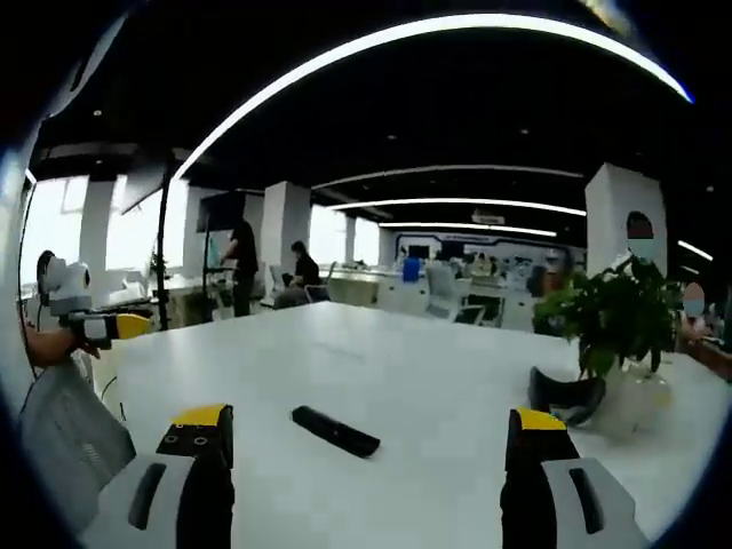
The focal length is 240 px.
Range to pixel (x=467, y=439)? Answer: 30.4 cm
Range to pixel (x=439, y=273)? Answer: 211.7 cm
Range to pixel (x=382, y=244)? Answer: 478.2 cm
